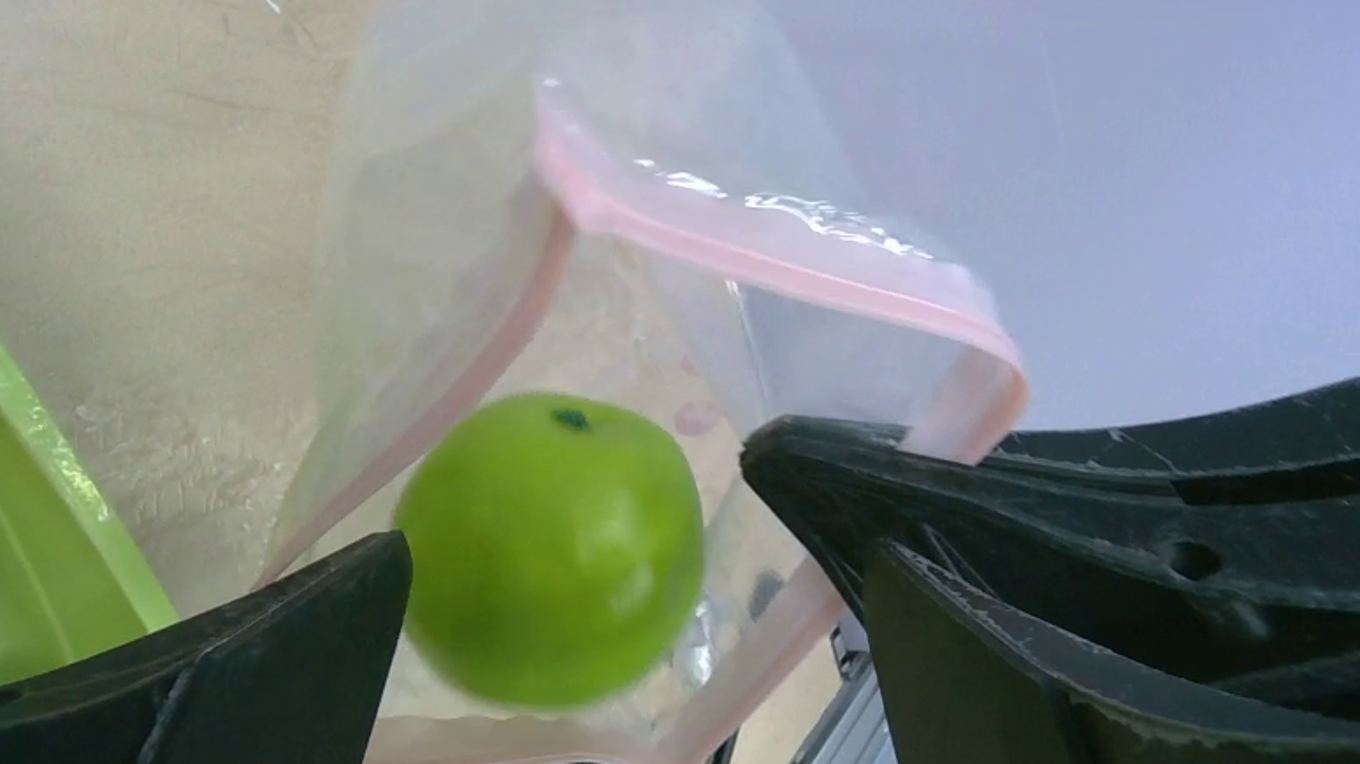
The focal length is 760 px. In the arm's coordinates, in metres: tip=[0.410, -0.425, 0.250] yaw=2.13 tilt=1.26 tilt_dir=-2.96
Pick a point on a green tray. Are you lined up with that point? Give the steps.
Green tray: pixel (37, 587)
Spot straight below the gripper: (569, 554)
Offset right in the picture ≈ -0.057 m
Offset up in the picture ≈ -0.004 m
Picture right, in the arm's axes = (cos(yaw), sin(yaw)) = (cos(2.13), sin(2.13)) = (-0.531, 0.848)
Picture up, in the arm's axes = (-sin(yaw), cos(yaw)) = (-0.848, -0.531)
Move = offset right × picture right + offset up × picture up = -0.057 × (-0.531, 0.848) + (-0.004) × (-0.848, -0.531) = (0.034, -0.046) m
New position = tip + move = (0.410, -0.425) + (0.034, -0.046) = (0.444, -0.471) m
Distance to move = √(0.034² + (-0.046)²) = 0.057 m
Lined up (within 0.02 m)? 0.057 ≥ 0.02, so no
